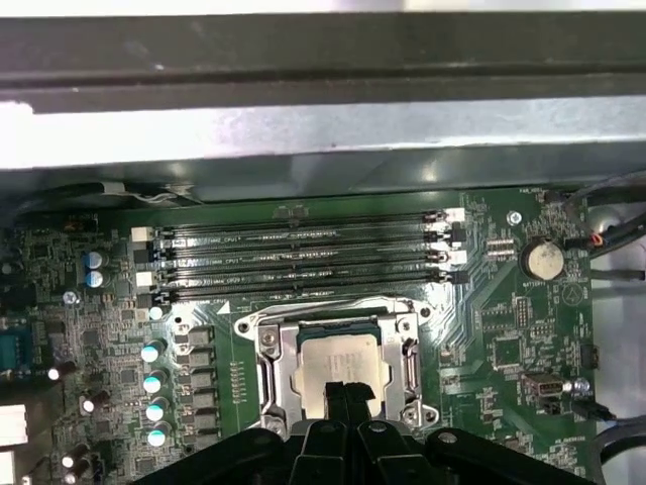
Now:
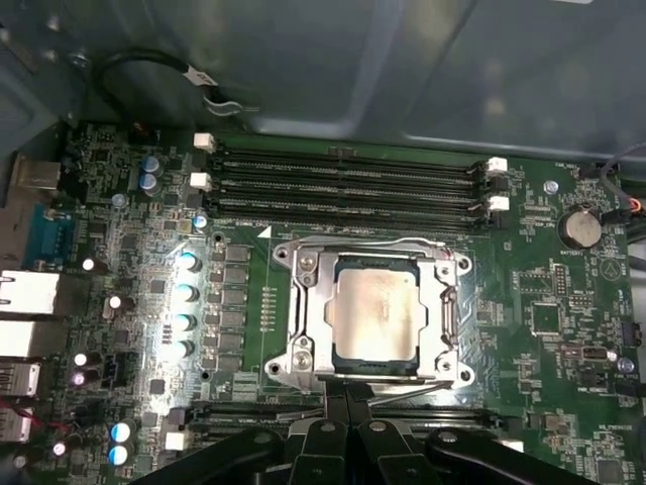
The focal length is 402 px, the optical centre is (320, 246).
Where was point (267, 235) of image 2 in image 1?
[227, 311]
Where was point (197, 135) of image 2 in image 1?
[134, 230]
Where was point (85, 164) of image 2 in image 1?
[26, 262]
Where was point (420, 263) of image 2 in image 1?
[381, 321]
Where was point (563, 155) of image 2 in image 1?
[527, 183]
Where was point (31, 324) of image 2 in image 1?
[10, 453]
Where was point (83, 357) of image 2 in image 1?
[69, 460]
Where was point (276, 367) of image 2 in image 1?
hidden
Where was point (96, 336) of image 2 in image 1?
[79, 430]
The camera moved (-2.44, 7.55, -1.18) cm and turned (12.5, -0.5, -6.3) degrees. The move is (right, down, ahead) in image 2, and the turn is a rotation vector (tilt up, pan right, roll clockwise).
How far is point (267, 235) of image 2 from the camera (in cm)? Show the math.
Match in image 1: (227, 311)
Lens distortion: small
Corrected for the turn = (227, 311) rotated by (-12.5, 0.5, 6.3) degrees = (213, 394)
Disparity in y = 394 - 235 = 159 px
Pixels from centre = 394 - 246 = 148 px
Depth = (focal length · move down - pixels from centre · move ahead) / disparity = (402 · 7.55 - 148 · (-1.18)) / 159 = (3035.1 - (-174.64)) / 159 = 3209.74 / 159 = 20.2 cm
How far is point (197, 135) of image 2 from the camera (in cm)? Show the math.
Match in image 1: (134, 230)
Lens distortion: small
Corrected for the turn = (134, 230) rotated by (-12.5, 0.5, 6.3) degrees = (135, 298)
Disparity in y = 298 - 135 = 163 px
Pixels from centre = 298 - 246 = 52 px
Depth = (focal length · move down - pixels from centre · move ahead) / disparity = (402 · 7.55 - 52 · (-1.18)) / 163 = (3035.1 - (-61.36)) / 163 = 3096.46 / 163 = 19.0 cm
